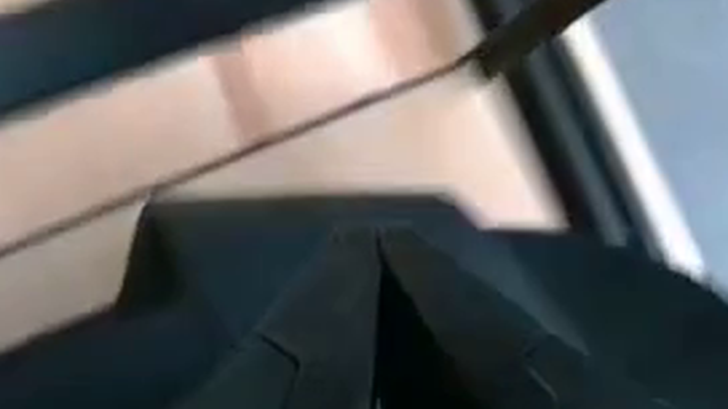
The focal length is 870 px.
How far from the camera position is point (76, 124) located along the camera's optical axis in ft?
0.85

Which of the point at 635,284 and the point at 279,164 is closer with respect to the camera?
the point at 635,284

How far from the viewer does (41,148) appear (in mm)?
253

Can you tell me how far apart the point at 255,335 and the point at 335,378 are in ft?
0.03

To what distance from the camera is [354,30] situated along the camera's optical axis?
0.29 metres

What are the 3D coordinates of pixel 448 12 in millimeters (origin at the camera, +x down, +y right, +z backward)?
(-69, 30, -307)

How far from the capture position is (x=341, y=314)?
0.261 ft

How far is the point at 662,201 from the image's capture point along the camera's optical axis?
1.051 ft

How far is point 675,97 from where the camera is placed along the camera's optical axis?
141.7cm

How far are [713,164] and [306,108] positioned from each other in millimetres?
1270

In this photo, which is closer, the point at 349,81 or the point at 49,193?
the point at 49,193

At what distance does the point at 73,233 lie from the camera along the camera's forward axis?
0.827 feet

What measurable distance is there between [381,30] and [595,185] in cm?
9.0

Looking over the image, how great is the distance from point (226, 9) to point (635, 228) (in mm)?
238

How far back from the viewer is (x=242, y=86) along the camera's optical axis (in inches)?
10.92

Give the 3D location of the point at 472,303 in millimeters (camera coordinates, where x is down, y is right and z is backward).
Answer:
(9, 10, -84)

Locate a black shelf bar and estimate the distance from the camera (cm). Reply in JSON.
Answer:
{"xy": [97, 30], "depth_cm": 9.0}

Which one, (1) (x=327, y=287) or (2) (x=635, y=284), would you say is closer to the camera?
(1) (x=327, y=287)
